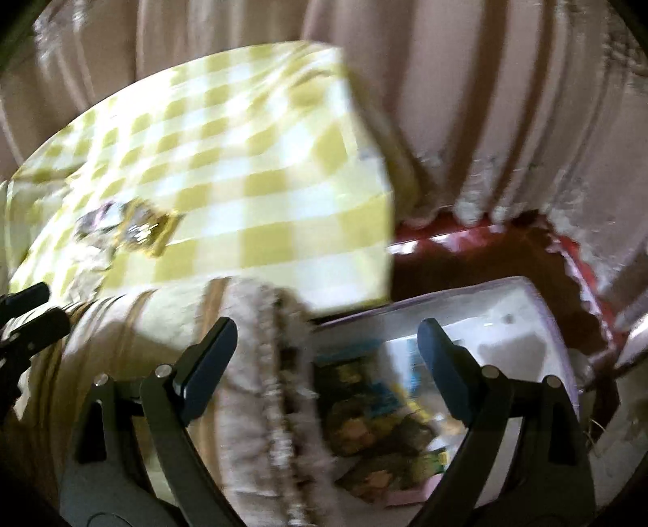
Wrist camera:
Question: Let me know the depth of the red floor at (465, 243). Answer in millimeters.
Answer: 1107 millimeters.

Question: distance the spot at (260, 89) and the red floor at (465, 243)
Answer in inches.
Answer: 44.0 inches.

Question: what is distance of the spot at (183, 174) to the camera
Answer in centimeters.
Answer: 35.0 centimeters.

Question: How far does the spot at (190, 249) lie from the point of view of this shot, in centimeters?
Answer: 25.8 centimeters.

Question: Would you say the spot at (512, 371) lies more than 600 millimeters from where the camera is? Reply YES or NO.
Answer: NO.

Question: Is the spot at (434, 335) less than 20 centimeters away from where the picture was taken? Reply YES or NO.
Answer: YES.

